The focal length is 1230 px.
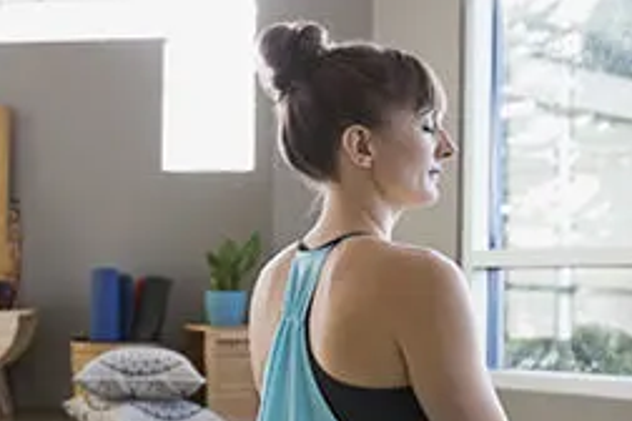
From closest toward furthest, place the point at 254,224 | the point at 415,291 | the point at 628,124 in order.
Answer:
the point at 415,291 → the point at 628,124 → the point at 254,224

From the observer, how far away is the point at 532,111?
16.5ft

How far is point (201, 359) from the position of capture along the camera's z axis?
5537mm

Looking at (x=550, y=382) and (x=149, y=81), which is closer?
(x=550, y=382)

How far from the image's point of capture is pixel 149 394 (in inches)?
191

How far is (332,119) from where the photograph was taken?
1.61 m

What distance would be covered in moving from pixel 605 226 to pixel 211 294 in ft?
5.30

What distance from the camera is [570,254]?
4.74m

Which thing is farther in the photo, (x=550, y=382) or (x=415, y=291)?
(x=550, y=382)

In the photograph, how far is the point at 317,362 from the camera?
1.54 meters

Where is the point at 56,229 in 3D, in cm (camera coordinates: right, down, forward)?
(-126, 9, 588)

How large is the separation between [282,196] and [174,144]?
673 mm

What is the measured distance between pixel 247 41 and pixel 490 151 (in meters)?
1.40

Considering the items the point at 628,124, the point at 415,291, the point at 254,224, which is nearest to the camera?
the point at 415,291

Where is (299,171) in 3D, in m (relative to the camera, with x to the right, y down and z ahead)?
(-0.02, -0.05, 1.68)

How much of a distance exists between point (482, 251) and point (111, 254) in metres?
1.84

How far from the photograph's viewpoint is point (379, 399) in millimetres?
1503

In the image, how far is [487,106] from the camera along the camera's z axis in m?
5.13

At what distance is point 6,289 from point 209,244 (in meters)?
0.98

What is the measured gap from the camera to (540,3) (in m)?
5.04

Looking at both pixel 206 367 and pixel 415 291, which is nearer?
pixel 415 291

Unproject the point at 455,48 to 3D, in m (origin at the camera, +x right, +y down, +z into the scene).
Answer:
(0.56, -0.65, 5.13)

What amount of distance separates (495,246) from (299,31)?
3.57 metres
